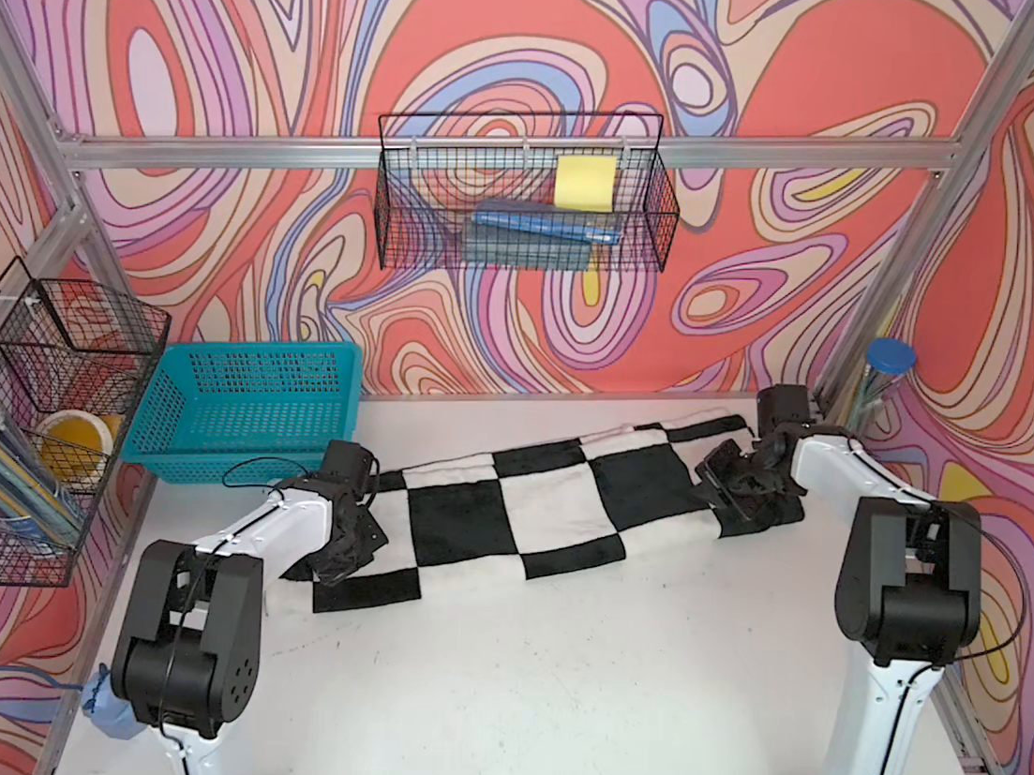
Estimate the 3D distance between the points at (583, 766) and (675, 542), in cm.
34.5
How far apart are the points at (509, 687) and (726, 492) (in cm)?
39.2
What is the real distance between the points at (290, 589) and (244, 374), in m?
0.43
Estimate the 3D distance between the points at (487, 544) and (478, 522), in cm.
4.4
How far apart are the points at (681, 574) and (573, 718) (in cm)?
27.1
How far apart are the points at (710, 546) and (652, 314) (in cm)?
39.2
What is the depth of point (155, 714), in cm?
54.0
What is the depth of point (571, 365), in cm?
122.3
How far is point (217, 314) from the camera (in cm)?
112.4
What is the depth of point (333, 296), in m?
1.10
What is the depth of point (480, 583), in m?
0.98
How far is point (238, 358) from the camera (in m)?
1.18
